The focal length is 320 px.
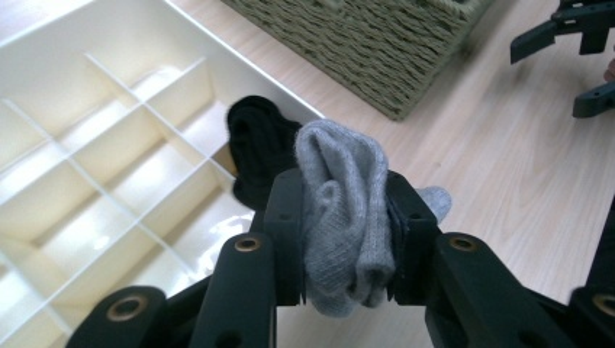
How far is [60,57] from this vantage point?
215 mm

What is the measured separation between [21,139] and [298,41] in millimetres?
235

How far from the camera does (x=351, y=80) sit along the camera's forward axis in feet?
0.953

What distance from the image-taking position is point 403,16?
216 mm

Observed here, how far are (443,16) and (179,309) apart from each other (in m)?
0.218

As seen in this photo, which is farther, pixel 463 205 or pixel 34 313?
pixel 463 205

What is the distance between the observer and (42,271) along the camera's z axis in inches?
7.46

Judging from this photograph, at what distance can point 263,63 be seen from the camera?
30.3 cm

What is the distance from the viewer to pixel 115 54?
0.798ft

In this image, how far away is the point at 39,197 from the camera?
195 millimetres

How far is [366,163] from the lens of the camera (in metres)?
0.096

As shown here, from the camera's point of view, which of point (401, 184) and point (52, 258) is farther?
point (52, 258)

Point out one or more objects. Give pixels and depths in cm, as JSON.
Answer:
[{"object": "rolled grey sock", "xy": [341, 218], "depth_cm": 8.5}]

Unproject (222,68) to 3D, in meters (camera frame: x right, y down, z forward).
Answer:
(-0.063, -0.078, 0.232)

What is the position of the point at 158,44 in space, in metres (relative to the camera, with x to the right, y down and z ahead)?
(-0.123, -0.107, 0.258)

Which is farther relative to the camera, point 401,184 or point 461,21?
point 461,21

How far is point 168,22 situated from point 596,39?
358mm
